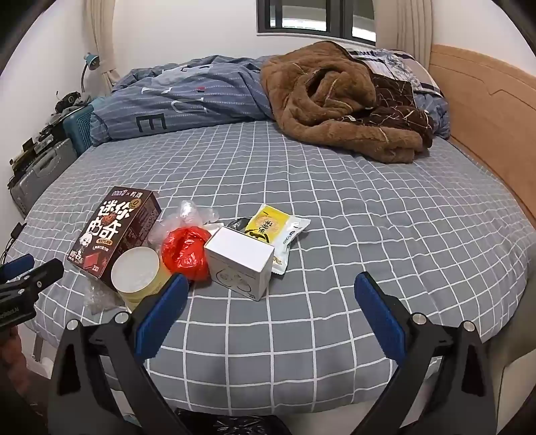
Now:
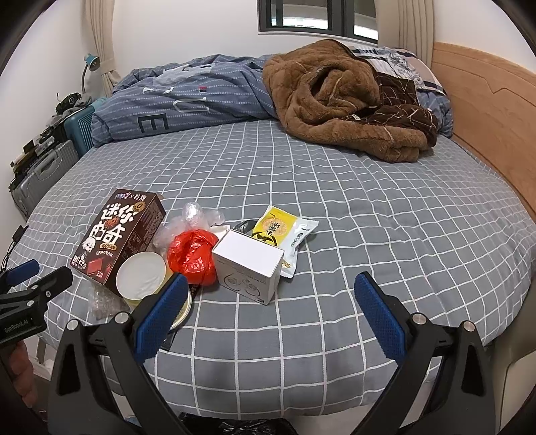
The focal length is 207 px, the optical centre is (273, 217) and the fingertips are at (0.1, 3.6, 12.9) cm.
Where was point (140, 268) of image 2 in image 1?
[134, 263]
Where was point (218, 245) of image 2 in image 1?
[210, 241]
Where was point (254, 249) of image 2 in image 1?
[247, 246]
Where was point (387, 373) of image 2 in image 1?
[378, 371]
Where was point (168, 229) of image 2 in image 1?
[163, 226]
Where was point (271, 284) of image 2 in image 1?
[262, 280]
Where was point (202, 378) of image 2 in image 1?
[194, 372]
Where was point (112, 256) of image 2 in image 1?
[108, 250]
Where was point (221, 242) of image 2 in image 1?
[213, 238]
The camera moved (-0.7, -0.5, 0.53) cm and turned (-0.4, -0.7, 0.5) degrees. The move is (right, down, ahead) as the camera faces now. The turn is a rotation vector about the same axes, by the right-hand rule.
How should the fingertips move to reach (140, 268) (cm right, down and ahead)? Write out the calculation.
Match in image 1: (134, 263)
Lens distortion: too large to triangulate
Depth by eye ≈ 18.6 cm
Right of the camera ≈ -14.5 cm
Down from the camera ≈ 5.5 cm
Offset = (right, down, depth) - fingertips = (-14.5, 5.5, 18.6) - (0.1, 3.6, 12.9) = (-14.6, 1.9, 5.7) cm
Between the fingers? no
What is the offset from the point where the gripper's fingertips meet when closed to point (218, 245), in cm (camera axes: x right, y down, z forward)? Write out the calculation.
Match in image 1: (210, 241)
Lens distortion: small
Corrected for the turn = (210, 241) rotated by (0.4, 0.7, -0.5) degrees = (213, 240)
Shift in x = 213 - 218 = -5 px, too small to triangulate
Depth by eye ≈ 22.1 cm
Right of the camera = (x - centre x) × depth / focal length = (218 - 273) × 22.1 / 207 = -5.9 cm
Down from the camera = (y - centre y) × depth / focal length = (245 - 217) × 22.1 / 207 = 3.0 cm
Offset = (right, down, depth) - fingertips = (-5.9, 3.0, 22.1) - (0.1, 3.6, 12.9) = (-6.0, -0.6, 9.2) cm
Between the fingers? no
